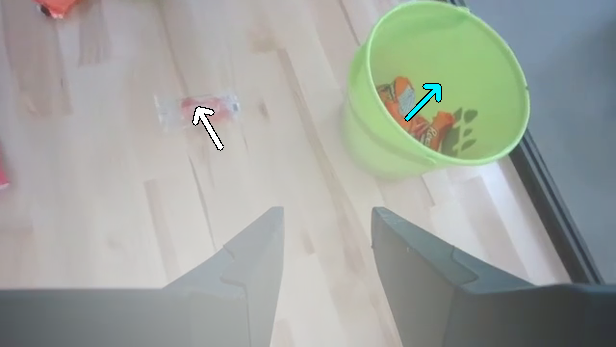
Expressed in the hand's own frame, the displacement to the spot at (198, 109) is 4.7 in to the left, 0.2 in up and 8.6 in forward.
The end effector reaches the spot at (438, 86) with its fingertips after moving 5.0 in to the right, 0.9 in up and 9.7 in forward.
